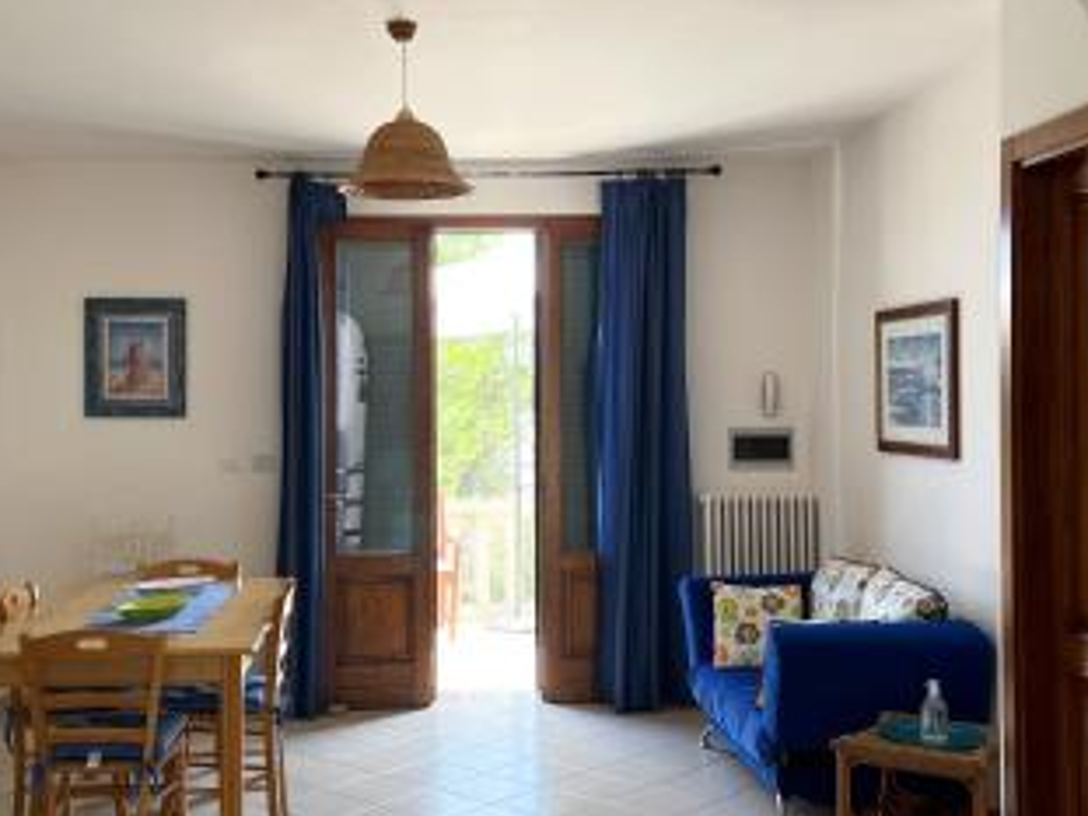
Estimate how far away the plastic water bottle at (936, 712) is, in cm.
370.3
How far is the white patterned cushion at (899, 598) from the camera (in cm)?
437.1
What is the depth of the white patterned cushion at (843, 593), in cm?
498.4
